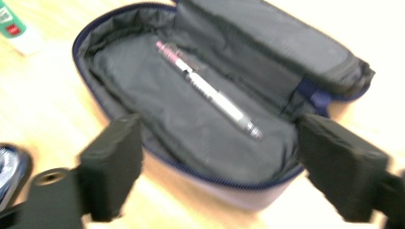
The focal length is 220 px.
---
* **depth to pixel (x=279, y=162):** 173 mm.
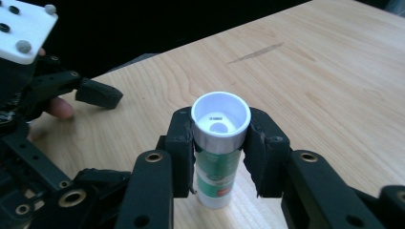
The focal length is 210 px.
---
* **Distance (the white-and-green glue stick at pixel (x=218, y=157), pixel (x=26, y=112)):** 144 mm.
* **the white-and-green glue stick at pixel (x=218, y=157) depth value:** 91 mm.
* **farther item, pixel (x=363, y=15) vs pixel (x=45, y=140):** Pixel (x=363, y=15).
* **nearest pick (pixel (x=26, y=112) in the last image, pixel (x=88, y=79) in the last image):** Pixel (x=26, y=112) in the last image.
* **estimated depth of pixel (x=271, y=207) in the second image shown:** 152 mm.
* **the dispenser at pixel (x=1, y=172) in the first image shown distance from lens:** 178 mm.
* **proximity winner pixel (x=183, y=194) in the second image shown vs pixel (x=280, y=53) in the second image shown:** Pixel (x=183, y=194) in the second image shown.
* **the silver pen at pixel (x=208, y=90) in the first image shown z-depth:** 207 mm.
